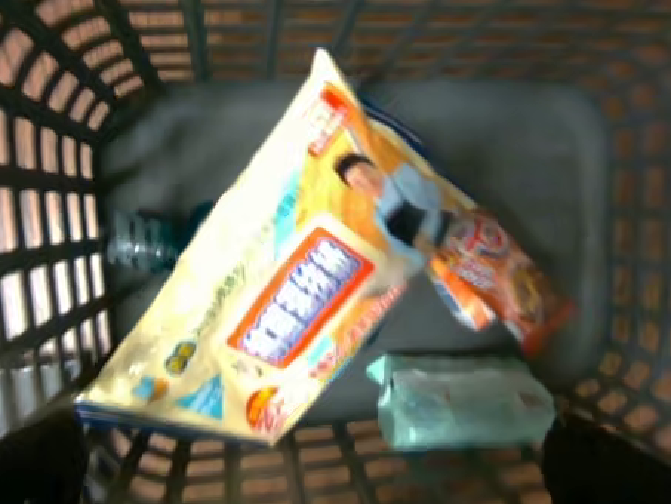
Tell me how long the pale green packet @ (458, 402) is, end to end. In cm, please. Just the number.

11.2

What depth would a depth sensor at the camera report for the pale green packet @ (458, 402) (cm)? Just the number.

30.0

